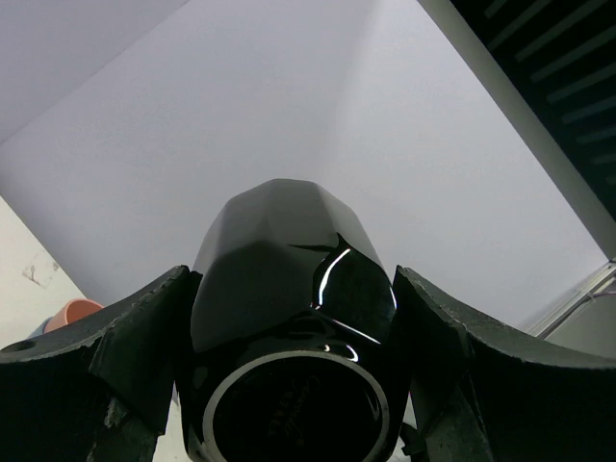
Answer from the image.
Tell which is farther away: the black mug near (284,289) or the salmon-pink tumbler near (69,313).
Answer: the salmon-pink tumbler
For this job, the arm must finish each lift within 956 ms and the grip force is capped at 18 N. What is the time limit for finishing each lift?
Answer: Each lift must finish within 956 ms.
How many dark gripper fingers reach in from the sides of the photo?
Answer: There are two gripper fingers.
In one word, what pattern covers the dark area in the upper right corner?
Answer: Striped
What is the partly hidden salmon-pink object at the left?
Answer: A cup or tumbler
